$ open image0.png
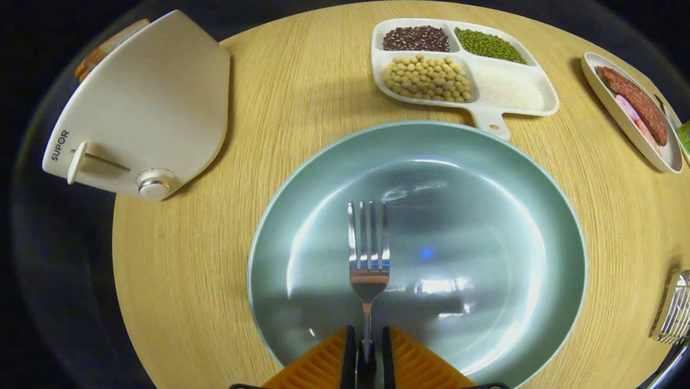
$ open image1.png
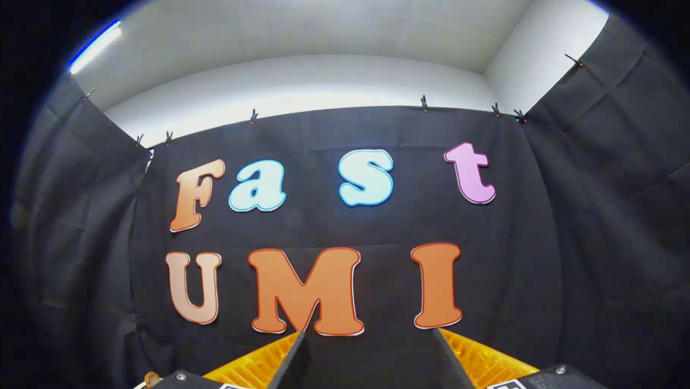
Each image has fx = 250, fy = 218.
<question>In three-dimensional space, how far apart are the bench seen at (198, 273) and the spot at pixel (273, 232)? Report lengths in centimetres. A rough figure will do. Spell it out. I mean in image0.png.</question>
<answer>eleven centimetres</answer>
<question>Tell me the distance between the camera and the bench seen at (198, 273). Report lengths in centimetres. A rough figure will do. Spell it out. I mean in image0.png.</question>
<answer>nineteen centimetres</answer>
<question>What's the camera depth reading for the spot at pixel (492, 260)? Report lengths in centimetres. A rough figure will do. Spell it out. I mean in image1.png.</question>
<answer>sixty-eight centimetres</answer>
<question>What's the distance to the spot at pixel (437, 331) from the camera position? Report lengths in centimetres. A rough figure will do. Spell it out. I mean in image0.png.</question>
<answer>thirteen centimetres</answer>
